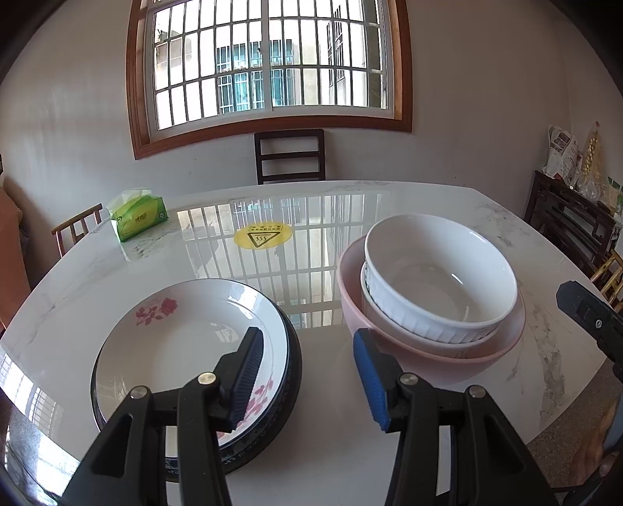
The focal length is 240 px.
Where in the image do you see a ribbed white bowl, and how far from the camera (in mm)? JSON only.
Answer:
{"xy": [440, 280], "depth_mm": 179}

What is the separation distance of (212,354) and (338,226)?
0.29 meters

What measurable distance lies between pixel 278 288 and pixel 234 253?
109 mm

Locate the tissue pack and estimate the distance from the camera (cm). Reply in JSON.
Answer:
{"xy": [138, 220], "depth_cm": 41.7}

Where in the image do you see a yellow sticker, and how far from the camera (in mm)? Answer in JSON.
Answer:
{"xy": [263, 234], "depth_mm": 385}

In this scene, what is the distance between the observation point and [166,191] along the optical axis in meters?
1.09

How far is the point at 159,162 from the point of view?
1.00 m

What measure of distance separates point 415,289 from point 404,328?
77 millimetres

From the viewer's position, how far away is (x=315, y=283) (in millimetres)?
278

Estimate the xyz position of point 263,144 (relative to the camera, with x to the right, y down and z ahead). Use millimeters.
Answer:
(-218, -610, 1046)

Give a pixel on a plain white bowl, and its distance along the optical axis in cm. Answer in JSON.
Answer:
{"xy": [389, 315], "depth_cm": 11.9}

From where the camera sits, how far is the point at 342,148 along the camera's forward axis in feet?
3.60

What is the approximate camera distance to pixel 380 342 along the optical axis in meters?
0.12

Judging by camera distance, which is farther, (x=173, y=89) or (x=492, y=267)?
(x=173, y=89)

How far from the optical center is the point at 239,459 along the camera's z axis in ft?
0.34

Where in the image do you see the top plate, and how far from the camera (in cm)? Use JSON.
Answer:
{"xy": [186, 335], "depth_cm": 19.5}

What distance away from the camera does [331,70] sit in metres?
1.00

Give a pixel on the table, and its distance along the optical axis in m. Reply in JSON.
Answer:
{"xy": [331, 389], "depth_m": 0.168}

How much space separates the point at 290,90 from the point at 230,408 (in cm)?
142.5

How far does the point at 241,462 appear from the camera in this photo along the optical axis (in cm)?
10.1

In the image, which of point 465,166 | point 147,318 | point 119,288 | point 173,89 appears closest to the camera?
point 147,318

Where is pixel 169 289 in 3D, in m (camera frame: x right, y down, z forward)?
(-0.138, 0.020, 0.211)
